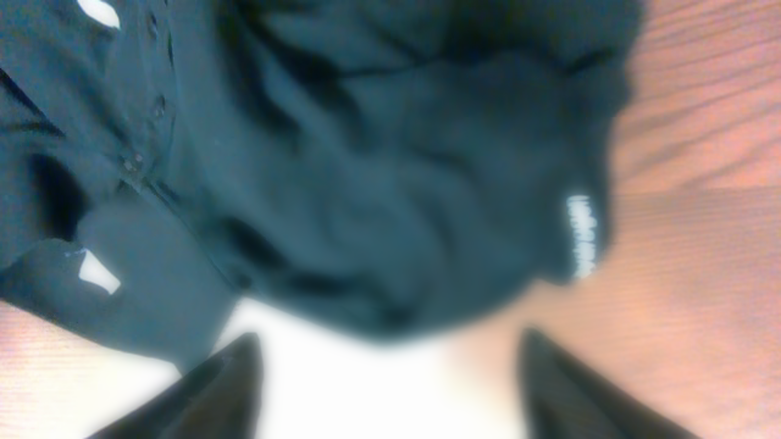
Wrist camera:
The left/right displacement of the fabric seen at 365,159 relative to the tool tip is 1.2 cm left.
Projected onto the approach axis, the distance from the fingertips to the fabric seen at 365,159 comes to 13.0 cm.
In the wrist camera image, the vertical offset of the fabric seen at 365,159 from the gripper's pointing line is 1.2 cm up.
